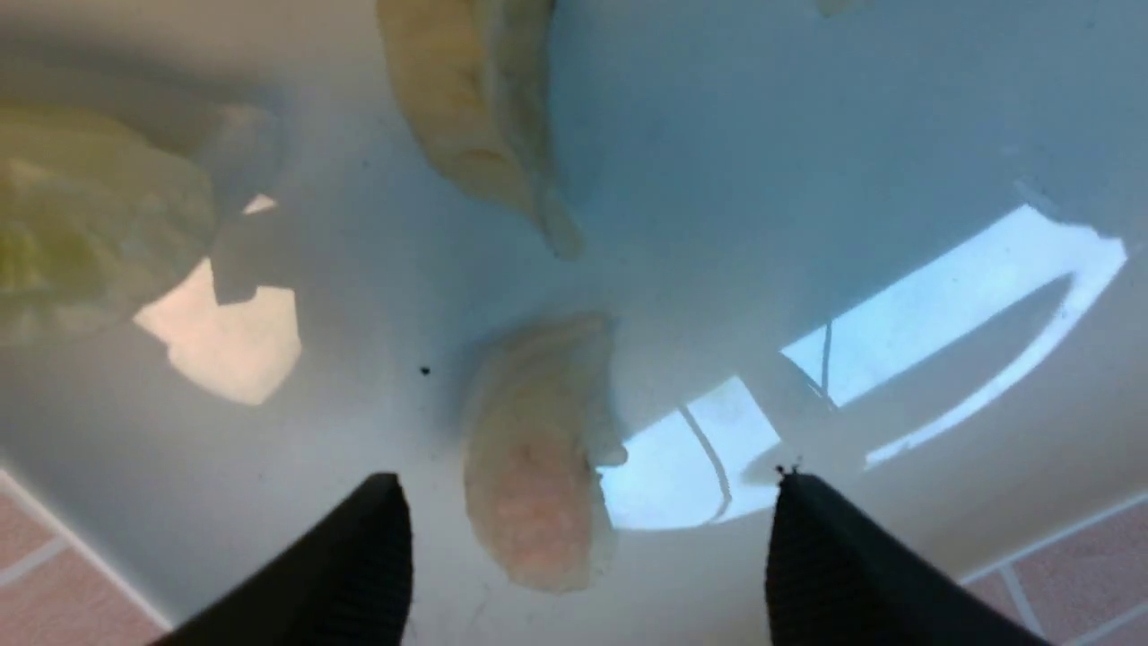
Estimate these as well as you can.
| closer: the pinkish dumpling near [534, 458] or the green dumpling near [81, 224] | green dumpling |
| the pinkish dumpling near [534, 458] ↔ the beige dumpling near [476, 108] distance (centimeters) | 6.2 |
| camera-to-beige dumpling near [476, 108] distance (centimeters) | 10.1 |
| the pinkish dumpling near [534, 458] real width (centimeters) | 2.9 |
